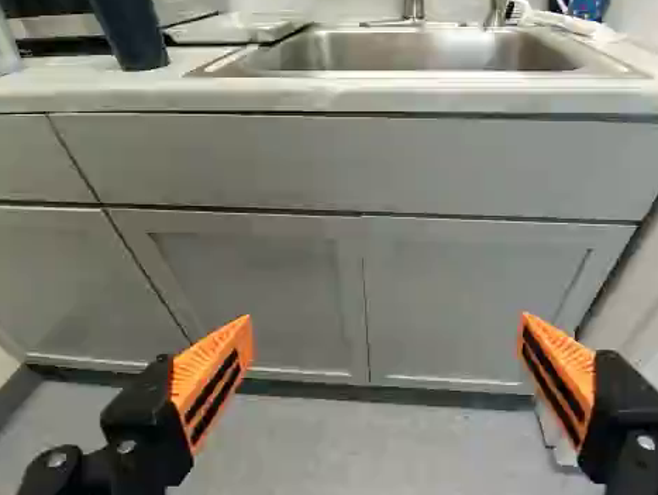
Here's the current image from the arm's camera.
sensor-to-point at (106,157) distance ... 22.7 inches
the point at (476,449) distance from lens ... 31.4 inches
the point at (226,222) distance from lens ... 24.4 inches
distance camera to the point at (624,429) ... 3.7 inches
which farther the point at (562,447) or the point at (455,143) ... The point at (562,447)
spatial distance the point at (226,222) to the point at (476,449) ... 31.5 inches
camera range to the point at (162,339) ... 36.9 inches
